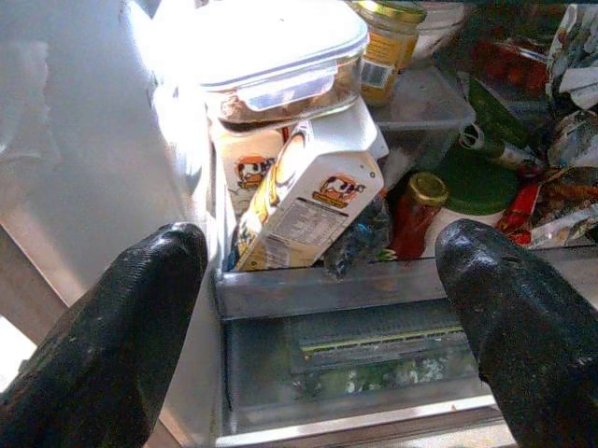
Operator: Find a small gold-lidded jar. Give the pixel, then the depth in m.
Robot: (415,210), 0.366 m
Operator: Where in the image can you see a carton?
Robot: (308,201)
